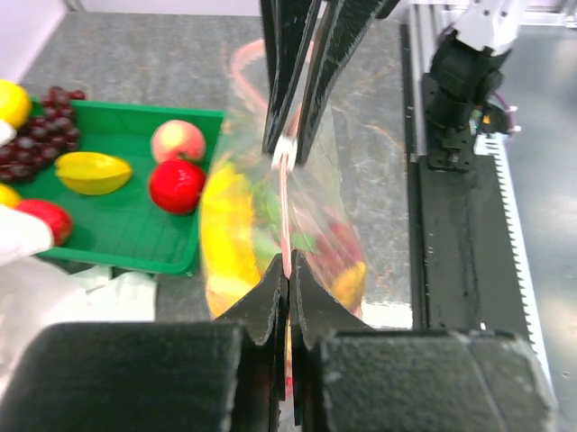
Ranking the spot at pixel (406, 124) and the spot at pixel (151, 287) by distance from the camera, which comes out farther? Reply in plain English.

My answer is the spot at pixel (406, 124).

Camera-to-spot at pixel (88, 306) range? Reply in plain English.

It's 411 mm away.

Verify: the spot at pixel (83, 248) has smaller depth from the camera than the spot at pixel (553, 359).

no

